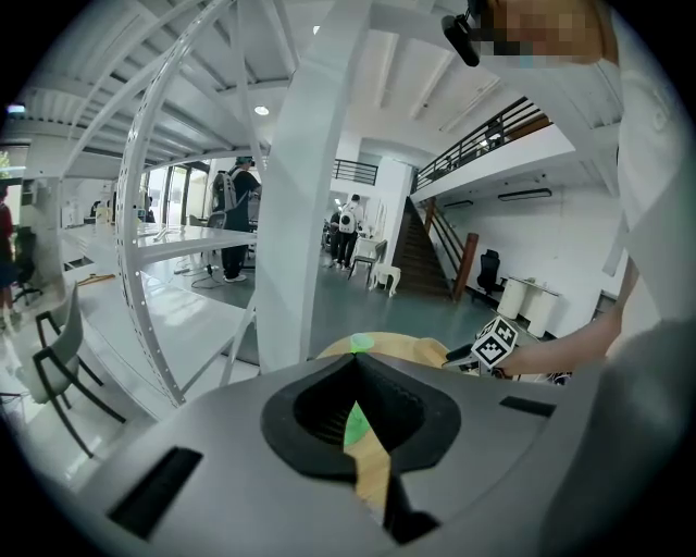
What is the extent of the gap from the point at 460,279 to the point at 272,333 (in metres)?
3.208

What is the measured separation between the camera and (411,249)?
12.118ft

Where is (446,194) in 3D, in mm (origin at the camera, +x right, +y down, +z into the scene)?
(2645, -2248, 3844)

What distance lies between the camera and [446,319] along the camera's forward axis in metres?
2.039

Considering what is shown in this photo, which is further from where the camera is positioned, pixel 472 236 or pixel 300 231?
pixel 472 236

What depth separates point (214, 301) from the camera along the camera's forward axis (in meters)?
0.787

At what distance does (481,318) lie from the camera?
2194 millimetres

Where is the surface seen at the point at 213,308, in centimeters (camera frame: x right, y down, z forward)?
(-73.2, 17.4, 72.7)

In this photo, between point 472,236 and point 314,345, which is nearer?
point 314,345

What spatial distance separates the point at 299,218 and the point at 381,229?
293.9 centimetres

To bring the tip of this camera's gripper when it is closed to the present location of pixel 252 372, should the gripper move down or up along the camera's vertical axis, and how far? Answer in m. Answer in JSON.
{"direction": "down", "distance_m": 0.577}

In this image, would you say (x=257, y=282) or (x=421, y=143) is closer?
(x=257, y=282)

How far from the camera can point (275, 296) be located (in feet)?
2.147

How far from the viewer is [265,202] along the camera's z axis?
55.6cm

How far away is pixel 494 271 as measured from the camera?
2982 millimetres

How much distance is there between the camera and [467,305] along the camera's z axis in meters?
2.688

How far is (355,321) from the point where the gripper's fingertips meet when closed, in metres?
1.661

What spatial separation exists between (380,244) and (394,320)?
1.436m

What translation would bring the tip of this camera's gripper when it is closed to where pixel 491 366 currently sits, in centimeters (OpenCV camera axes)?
(29.8, 14.2, 15.3)

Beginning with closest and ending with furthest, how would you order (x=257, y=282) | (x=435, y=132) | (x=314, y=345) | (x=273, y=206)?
(x=273, y=206) < (x=257, y=282) < (x=314, y=345) < (x=435, y=132)

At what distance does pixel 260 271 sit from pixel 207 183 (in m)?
5.838

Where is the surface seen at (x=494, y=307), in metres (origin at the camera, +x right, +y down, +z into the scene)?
(3.048, 0.660, 2.775)

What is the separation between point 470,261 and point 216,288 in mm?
4075

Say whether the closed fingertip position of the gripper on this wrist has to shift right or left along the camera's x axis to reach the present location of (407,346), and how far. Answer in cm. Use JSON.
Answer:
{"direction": "right", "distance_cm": 23.0}

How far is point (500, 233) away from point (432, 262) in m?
1.812

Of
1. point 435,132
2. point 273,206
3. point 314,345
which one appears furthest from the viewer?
point 435,132

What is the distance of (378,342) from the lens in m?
0.630
